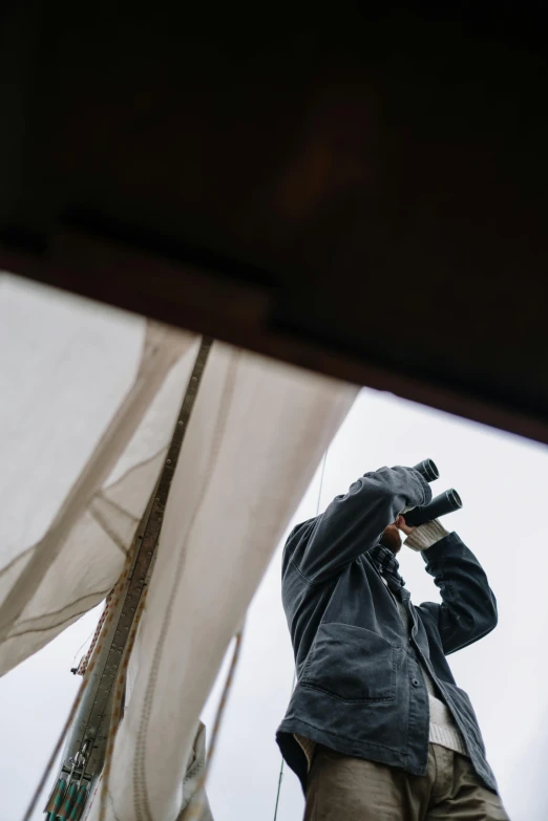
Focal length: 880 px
(1) I want to know how far the jacket pocket at (351, 664) is from the camera. Answer in feet.
Solution: 6.0 feet or so.
(2) From where the camera stands, is pixel (343, 664) or the binoculars closer?
Solution: Pixel (343, 664) is nearer.
(3) Pick the farther one: pixel (249, 141) or the grey jacket.
Solution: The grey jacket lies farther out.
(4) which is deeper pixel (59, 325) or pixel (377, 232)
Solution: That would be pixel (59, 325).
